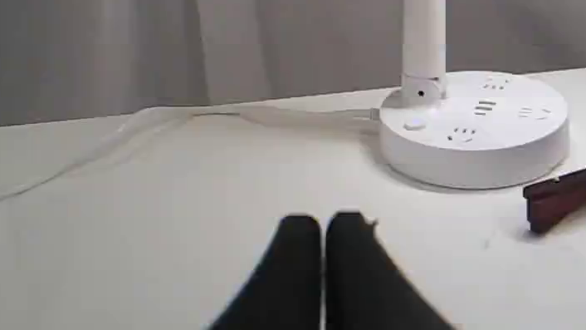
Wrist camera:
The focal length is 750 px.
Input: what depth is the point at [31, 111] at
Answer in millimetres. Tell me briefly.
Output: Relative to the camera, the point at [31, 111] sits at a depth of 1551 mm.
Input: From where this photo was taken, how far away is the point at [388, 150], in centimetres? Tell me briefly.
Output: In this image, the depth of the point at [388, 150] is roughly 57.6 cm.
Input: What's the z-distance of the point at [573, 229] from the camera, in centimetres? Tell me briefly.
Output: The camera is separated from the point at [573, 229] by 48.4 cm.
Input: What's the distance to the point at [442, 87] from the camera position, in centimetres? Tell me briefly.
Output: Measured from the camera, the point at [442, 87] is 58.3 cm away.
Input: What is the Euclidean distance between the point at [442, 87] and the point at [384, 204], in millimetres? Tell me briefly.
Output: The straight-line distance between the point at [442, 87] and the point at [384, 204] is 114 mm.
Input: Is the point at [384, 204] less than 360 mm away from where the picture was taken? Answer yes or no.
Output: no
